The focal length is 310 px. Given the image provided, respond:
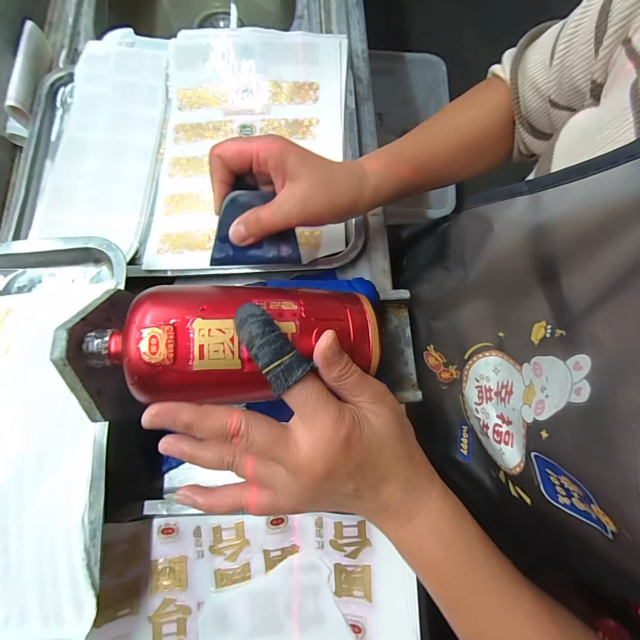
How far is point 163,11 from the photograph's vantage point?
0.71 meters

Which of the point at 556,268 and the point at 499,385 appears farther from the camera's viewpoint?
the point at 499,385

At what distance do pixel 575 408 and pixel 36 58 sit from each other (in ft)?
2.17

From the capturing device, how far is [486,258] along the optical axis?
19.8 centimetres

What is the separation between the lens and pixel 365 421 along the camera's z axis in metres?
0.18

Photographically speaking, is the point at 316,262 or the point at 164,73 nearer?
the point at 316,262

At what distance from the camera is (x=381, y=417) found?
18.4cm

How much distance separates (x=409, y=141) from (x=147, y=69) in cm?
35.2

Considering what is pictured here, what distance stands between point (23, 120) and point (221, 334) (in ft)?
1.42

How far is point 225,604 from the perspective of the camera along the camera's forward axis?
0.843 ft

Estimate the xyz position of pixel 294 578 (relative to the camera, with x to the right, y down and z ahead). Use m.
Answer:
(-0.021, 0.219, 0.259)

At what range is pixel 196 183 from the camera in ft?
1.15

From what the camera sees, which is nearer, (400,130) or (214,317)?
(214,317)

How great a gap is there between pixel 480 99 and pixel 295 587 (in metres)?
0.46

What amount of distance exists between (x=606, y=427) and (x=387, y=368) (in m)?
0.17

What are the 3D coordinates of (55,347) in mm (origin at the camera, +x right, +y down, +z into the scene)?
(-160, 16, 185)

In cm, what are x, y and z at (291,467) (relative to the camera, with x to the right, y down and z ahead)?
(-1.6, 8.4, 17.3)

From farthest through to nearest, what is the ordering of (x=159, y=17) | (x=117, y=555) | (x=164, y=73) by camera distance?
(x=159, y=17)
(x=164, y=73)
(x=117, y=555)

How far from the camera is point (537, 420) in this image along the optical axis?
0.593 ft

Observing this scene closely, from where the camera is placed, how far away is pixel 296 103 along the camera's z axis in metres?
0.37

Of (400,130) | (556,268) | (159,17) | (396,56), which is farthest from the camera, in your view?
(400,130)

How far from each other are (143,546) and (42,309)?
22.7 centimetres

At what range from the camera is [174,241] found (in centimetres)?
32.7
